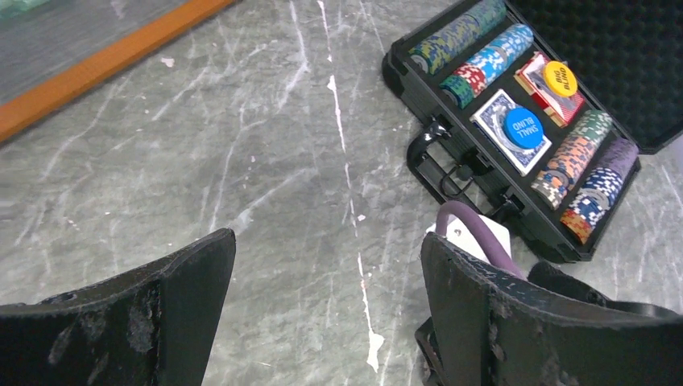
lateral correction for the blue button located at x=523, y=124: Right
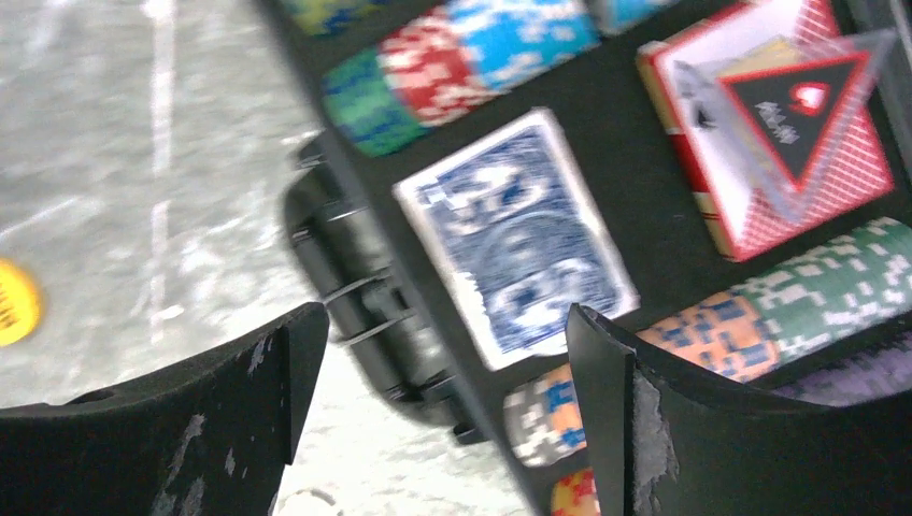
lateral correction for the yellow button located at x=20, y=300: Left
